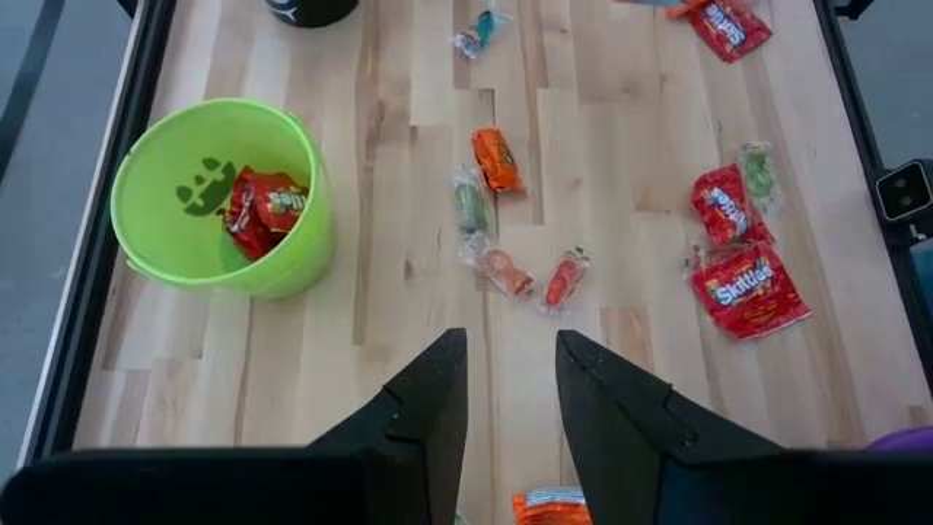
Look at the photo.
[request] Which direction, right or left from the camera's perspective, does the red candy packet @ column 744, row 286 travel if someone pushes it directly toward the orange packet @ column 490, row 148?
[reply] Left.
[request] Copying the photo's arrangement of the red candy packet @ column 744, row 286 and the orange packet @ column 490, row 148 onto a shelf, which side would the orange packet @ column 490, row 148 occupy, left or right?
[reply] Left.
